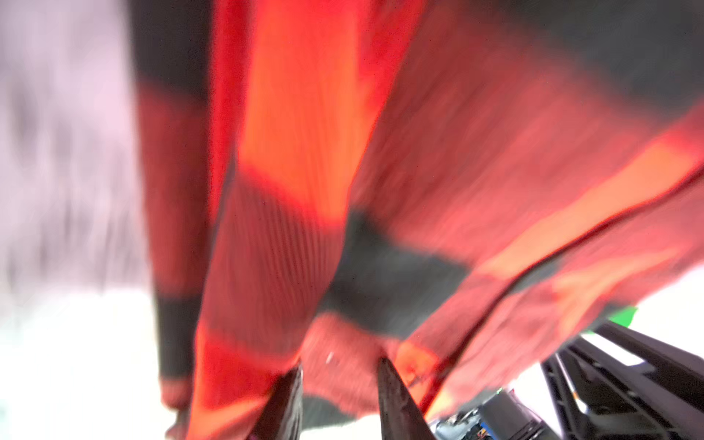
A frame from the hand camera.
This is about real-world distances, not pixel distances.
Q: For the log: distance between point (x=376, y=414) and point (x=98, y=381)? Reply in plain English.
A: The distance separating point (x=376, y=414) and point (x=98, y=381) is roughly 12 cm.
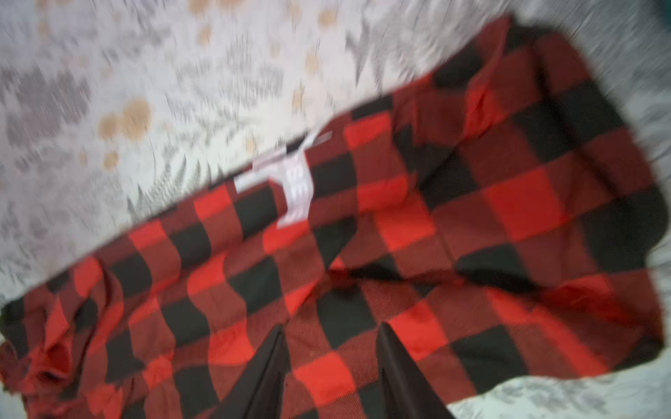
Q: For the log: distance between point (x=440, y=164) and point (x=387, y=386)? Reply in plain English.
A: The distance separating point (x=440, y=164) and point (x=387, y=386) is roughly 15 cm.
